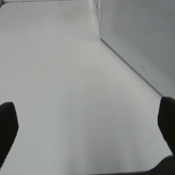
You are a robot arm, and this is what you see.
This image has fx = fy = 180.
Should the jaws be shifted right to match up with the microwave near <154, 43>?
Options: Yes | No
Yes
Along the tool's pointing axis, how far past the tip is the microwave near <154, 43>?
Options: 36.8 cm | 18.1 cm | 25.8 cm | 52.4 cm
25.8 cm
